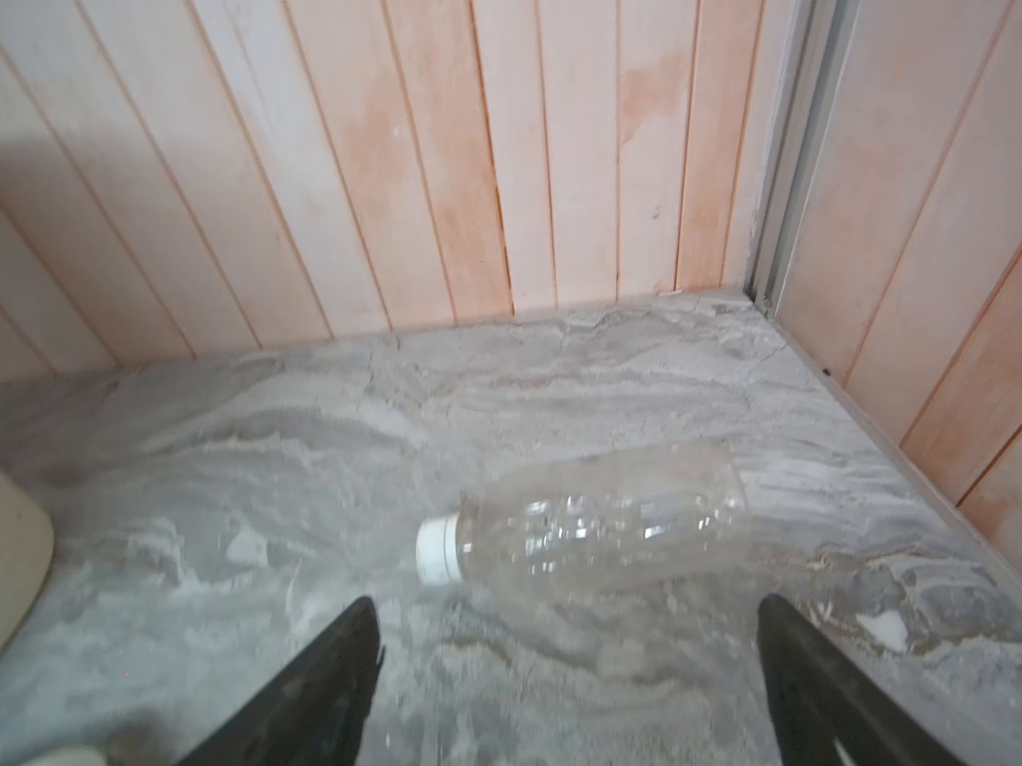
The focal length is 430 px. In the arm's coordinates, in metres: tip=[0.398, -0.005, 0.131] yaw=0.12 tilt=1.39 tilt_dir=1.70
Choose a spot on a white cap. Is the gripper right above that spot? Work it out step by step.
White cap: at (439, 551)
Where the gripper would land: below the image
Offset right in the image ≈ -0.064 m
Offset up in the image ≈ 0.075 m
Image right, in the arm's axes = (cos(yaw), sin(yaw)) = (cos(0.12), sin(0.12)) = (0.993, 0.120)
Image up, in the arm's axes = (-sin(yaw), cos(yaw)) = (-0.120, 0.993)
Move = offset right * image right + offset up * image up = -0.064 * (0.993, 0.120) + 0.075 * (-0.120, 0.993) = (-0.073, 0.067) m
New position = tip + move = (0.398, -0.005) + (-0.073, 0.067) = (0.325, 0.062) m
Length of the move = sqrt((-0.073)^2 + 0.067^2) = 0.099 m
Lined up (within 0.02 m)? 0.099 >= 0.02, so no
